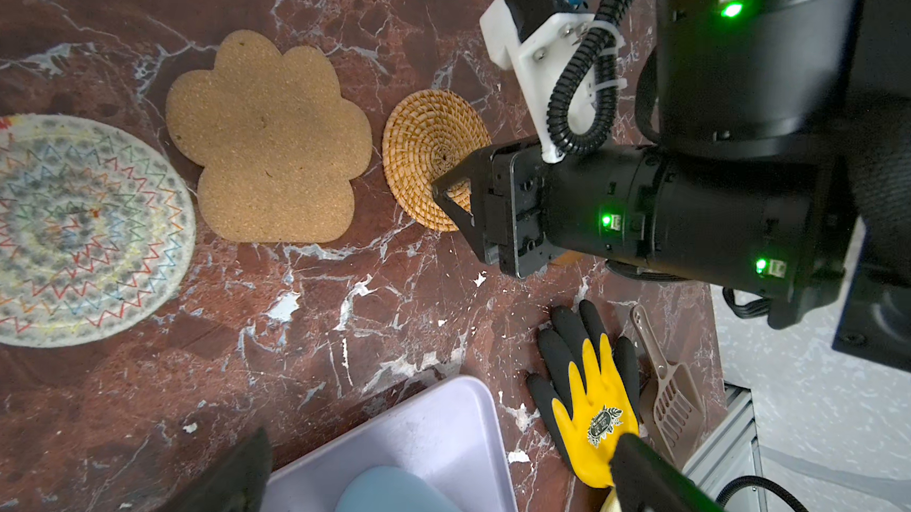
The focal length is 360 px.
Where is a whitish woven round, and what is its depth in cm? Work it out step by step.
Position in the image: (54, 227)
Opposite edges: (65, 115), (65, 346)
Size in pixels = 346 - 115 = 231 px
Physical size ≈ 10.5 cm
Distance from the camera = focal length * physical size / size in pixels = 360 * 10.5 / 231 = 16.4 cm
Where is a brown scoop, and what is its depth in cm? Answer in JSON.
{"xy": [670, 402], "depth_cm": 42.8}
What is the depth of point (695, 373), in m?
0.49
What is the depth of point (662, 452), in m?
0.42
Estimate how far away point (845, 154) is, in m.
0.11
